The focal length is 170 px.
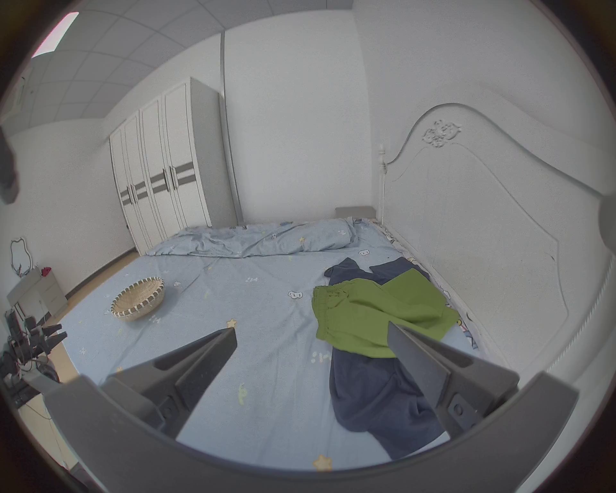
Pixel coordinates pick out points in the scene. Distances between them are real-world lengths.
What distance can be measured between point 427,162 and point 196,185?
5.627 ft

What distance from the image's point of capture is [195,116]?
3.541ft

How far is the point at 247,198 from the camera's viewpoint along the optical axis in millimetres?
1857

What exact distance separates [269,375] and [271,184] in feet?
5.861

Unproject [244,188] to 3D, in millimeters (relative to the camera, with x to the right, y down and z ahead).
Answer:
(-733, -680, 1809)

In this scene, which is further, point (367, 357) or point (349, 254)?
point (349, 254)

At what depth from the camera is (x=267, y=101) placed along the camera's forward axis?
4.552 ft

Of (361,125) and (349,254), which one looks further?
(361,125)

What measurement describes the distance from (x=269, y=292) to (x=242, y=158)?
1.678m

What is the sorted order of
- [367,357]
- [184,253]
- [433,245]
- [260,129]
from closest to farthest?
1. [367,357]
2. [433,245]
3. [184,253]
4. [260,129]

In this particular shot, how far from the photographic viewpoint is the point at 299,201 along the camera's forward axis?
182.4cm

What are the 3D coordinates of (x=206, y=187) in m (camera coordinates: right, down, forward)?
(-0.957, -0.566, 1.383)

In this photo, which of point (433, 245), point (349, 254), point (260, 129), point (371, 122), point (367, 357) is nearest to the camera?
point (367, 357)

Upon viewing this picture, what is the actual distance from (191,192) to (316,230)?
128.9 centimetres

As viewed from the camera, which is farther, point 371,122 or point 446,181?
point 371,122

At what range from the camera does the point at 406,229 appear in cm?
81.4

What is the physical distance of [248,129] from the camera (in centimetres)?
152.4

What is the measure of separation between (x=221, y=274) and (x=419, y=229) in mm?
958

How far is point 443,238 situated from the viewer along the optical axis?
0.495 m

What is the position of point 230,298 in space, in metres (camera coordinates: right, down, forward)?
(-0.297, 0.196, 0.590)

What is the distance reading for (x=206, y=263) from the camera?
848 mm

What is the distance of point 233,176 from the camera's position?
5.680ft

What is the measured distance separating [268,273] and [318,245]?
30.4 centimetres
